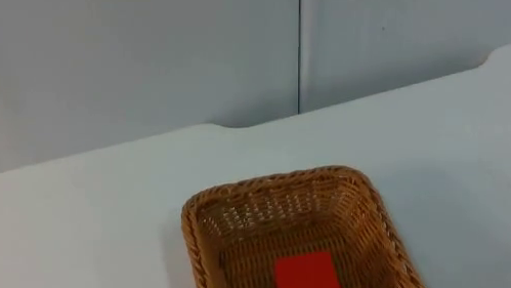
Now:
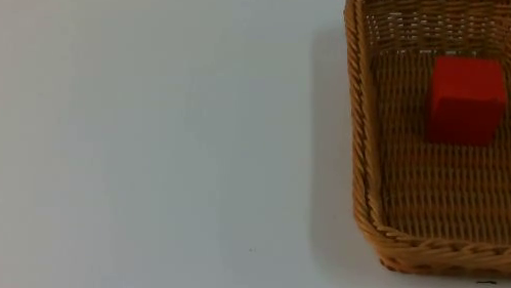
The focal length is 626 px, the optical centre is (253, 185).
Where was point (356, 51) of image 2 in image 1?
[201, 271]
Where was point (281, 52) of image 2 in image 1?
[133, 264]
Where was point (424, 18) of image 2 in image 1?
[255, 207]
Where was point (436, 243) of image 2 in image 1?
out of view
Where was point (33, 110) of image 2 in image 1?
out of view
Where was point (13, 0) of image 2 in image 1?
out of view
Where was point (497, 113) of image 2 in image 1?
out of view
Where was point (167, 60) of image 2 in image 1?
out of view
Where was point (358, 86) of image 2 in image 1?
out of view
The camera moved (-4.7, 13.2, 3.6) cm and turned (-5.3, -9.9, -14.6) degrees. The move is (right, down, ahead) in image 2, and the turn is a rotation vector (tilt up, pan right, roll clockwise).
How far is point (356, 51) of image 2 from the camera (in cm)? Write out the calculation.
In image 1: (201, 271)
Lens distortion: small
Corrected for the turn = (201, 271) rotated by (5.3, 9.9, 14.6) degrees = (296, 211)
Shift in y = 211 - 51 = 160 px
Pixels from centre = 211 - 185 = 26 px
Depth = (focal length * move down - pixels from centre * move ahead) / shift = (626 * 13.2 - 26 * 3.6) / 160 = (8263.2 - 93.6) / 160 = 8169.6 / 160 = 51.1 cm
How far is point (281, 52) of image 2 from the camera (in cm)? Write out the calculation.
In image 1: (133, 264)
Lens distortion: small
Corrected for the turn = (133, 264) rotated by (5.3, 9.9, 14.6) degrees = (234, 187)
Shift in y = 187 - 52 = 135 px
Pixels from centre = 187 - 185 = 2 px
Depth = (focal length * move down - pixels from centre * move ahead) / shift = (626 * 13.2 - 2 * 3.6) / 135 = (8263.2 - 7.2) / 135 = 8256 / 135 = 61.2 cm
